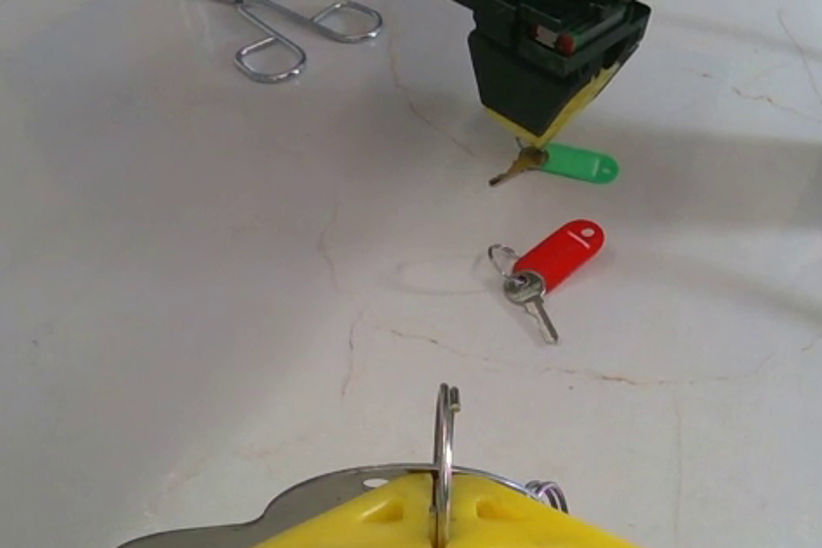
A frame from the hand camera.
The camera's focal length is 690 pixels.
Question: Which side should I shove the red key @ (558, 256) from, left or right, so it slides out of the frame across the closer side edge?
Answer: left

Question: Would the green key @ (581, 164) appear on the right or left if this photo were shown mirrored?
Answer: left

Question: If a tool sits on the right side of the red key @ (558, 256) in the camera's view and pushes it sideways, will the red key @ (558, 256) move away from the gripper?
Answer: no

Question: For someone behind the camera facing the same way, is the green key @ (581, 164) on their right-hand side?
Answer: yes

